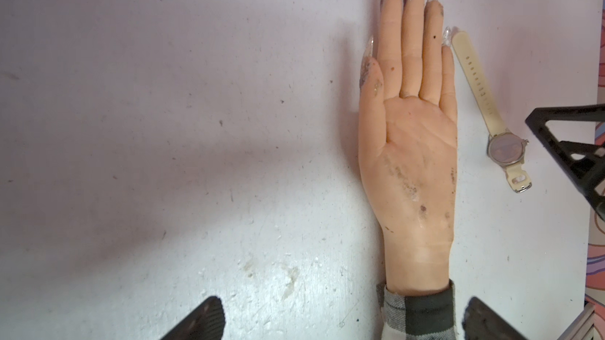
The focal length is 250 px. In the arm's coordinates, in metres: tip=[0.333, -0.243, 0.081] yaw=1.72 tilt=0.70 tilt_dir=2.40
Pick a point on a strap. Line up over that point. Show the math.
Strap: at (461, 44)
Where the gripper would land: (280, 256)
Offset right in the picture ≈ 0.175 m
Offset up in the picture ≈ 0.154 m
Picture right, in the arm's axes = (cos(yaw), sin(yaw)) = (cos(1.72), sin(1.72)) = (-0.149, 0.989)
Picture up, in the arm's axes = (-sin(yaw), cos(yaw)) = (-0.989, -0.149)
Move = offset right × picture right + offset up × picture up = 0.175 × (-0.149, 0.989) + 0.154 × (-0.989, -0.149) = (-0.178, 0.150) m
Goal = tip + move = (0.333, -0.243) + (-0.178, 0.150) = (0.155, -0.093) m
Length of the move = √((-0.178)² + 0.150²) = 0.233 m
Lined up before moving (within 0.02 m)? 0.233 ≥ 0.02, so no
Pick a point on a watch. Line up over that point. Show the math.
Watch: at (505, 144)
Where the gripper would land: (280, 256)
Offset right in the picture ≈ 0.253 m
Offset up in the picture ≈ 0.067 m
Picture right, in the arm's axes = (cos(yaw), sin(yaw)) = (cos(1.72), sin(1.72)) = (-0.149, 0.989)
Picture up, in the arm's axes = (-sin(yaw), cos(yaw)) = (-0.989, -0.149)
Move = offset right × picture right + offset up × picture up = 0.253 × (-0.149, 0.989) + 0.067 × (-0.989, -0.149) = (-0.104, 0.240) m
Goal = tip + move = (0.333, -0.243) + (-0.104, 0.240) = (0.229, -0.003) m
Length of the move = √((-0.104)² + 0.240²) = 0.262 m
Lined up before moving (within 0.02 m)? 0.262 ≥ 0.02, so no
